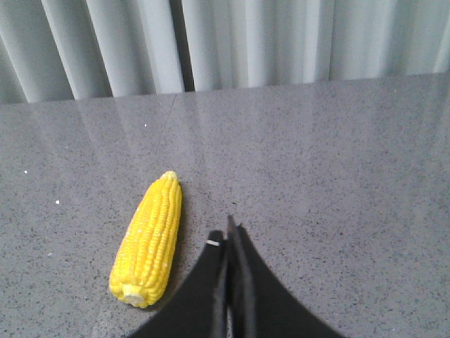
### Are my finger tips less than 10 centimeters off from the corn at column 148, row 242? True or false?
False.

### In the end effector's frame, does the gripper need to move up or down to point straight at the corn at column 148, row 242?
Down.

